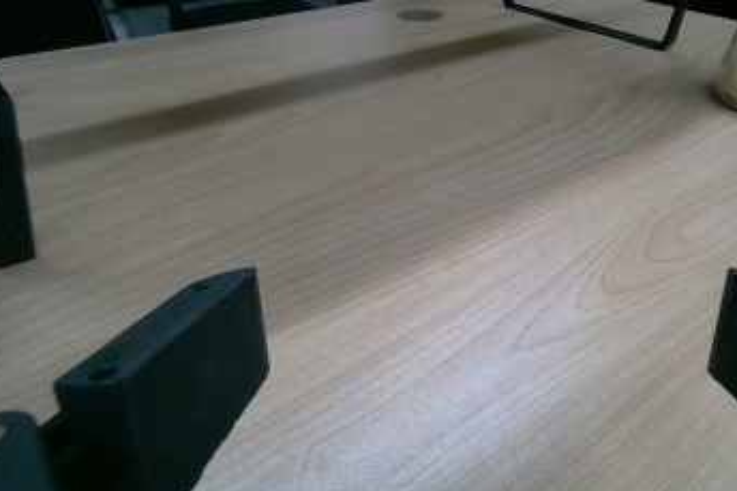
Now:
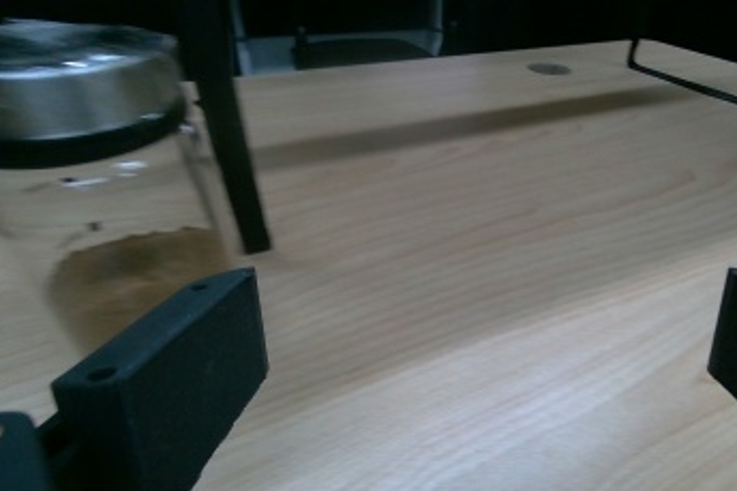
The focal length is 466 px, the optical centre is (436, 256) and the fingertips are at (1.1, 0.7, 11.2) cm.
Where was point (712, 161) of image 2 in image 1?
[573, 99]
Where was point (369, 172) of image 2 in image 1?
[186, 150]
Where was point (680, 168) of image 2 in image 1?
[538, 109]
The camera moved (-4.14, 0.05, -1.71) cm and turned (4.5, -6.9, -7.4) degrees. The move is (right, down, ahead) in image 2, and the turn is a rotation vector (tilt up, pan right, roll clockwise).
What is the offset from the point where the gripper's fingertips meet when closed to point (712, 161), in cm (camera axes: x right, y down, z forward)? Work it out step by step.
Match in image 1: (573, 99)
Lens distortion: small
Without the rotation = (573, 99) rotated by (-4.5, 6.9, 7.4) degrees = (650, 155)
Disparity in x = 650 - 712 = -62 px
Pixels from centre = 650 - 436 = 214 px
Depth = (focal length * move right - pixels from centre * move ahead) / disparity = (466 * (-4.14) - 214 * (-1.71)) / (-62) = (-1929.24 - (-365.94)) / (-62) = -1563.3 / (-62) = 25.2 cm
Right of the camera ≈ 15.1 cm
Down from the camera ≈ -5.2 cm
From the fingertips = (right, down, depth) - fingertips = (15.1, -5.2, 25.2) - (1.1, 0.7, 11.2) = (14.0, -5.9, 14.0) cm
Would the fingertips close on that exact spot? no
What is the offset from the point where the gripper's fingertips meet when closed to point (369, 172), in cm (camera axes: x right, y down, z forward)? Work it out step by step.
Match in image 1: (186, 150)
Lens distortion: small
Without the rotation = (186, 150) rotated by (-4.5, 6.9, 7.4) degrees = (269, 167)
Disparity in x = 269 - 369 = -100 px
Pixels from centre = 269 - 436 = -167 px
Depth = (focal length * move right - pixels from centre * move ahead) / disparity = (466 * (-4.14) - (-167) * (-1.71)) / (-100) = (-1929.24 - 285.57) / (-100) = -2214.81 / (-100) = 22.1 cm
Right of the camera = (x - centre x) * depth / focal length = (369 - 436) * 22.1 / 466 = -3.2 cm
Down from the camera = (y - centre y) * depth / focal length = (172 - 256) * 22.1 / 466 = -4.0 cm
From the fingertips = (right, down, depth) - fingertips = (-3.2, -4.0, 22.1) - (1.1, 0.7, 11.2) = (-4.3, -4.7, 10.9) cm
Would the fingertips close on that exact spot? no
